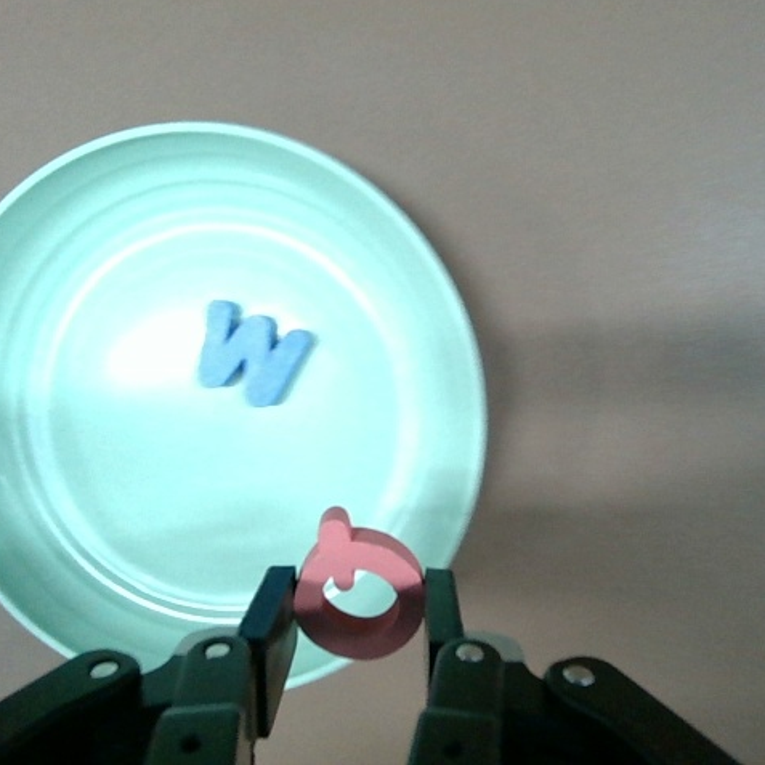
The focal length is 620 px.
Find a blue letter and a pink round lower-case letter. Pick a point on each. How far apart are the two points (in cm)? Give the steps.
Blue letter: at (244, 348), depth ≈ 22.4 cm
Pink round lower-case letter: at (345, 549), depth ≈ 14.6 cm
Offset in the image plane ≈ 6.7 cm
Depth offset = 22.4 − 14.6 = 7.8 cm
Straight-line distance = √(offset in the image plane² + depth offset²) = √(6.7² + 7.8²) = 10.3 cm
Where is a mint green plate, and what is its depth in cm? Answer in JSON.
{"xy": [124, 499], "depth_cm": 23.9}
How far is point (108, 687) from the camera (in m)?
0.108
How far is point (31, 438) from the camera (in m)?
0.235
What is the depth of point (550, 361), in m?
0.226
